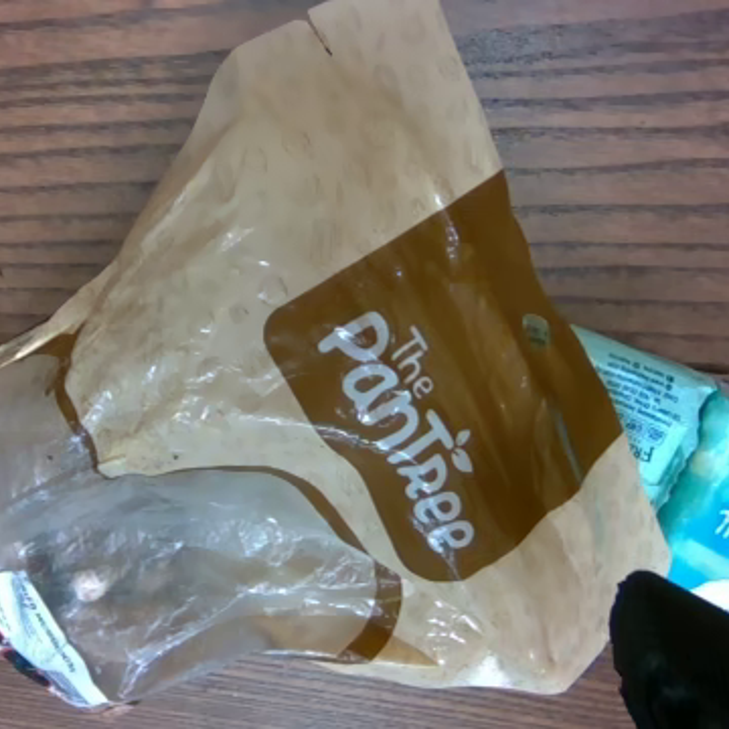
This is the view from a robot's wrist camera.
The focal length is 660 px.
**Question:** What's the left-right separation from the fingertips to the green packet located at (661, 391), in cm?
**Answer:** Roughly 8.6 cm right.

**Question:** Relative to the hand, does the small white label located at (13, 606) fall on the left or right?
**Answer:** Looks like left.

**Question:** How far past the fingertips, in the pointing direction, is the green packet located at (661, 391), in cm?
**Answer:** That'd be 6.8 cm.

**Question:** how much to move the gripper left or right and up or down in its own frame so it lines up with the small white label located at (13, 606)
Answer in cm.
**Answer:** Go 8.1 cm left and 6.8 cm down.

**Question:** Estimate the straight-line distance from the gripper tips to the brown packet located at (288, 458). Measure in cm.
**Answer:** About 4.0 cm.

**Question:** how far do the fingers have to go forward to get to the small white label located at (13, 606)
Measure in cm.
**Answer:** Approximately 6.7 cm.

